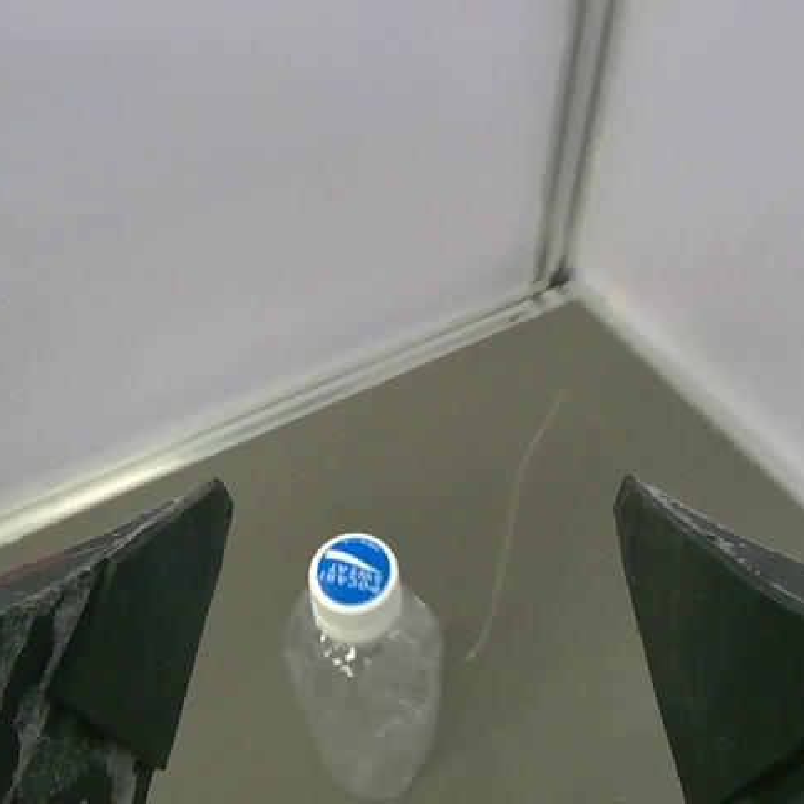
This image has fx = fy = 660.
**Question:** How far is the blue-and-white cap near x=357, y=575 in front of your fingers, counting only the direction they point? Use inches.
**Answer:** 0.6in.

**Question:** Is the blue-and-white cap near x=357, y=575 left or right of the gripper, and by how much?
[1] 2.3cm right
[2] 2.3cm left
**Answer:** 2

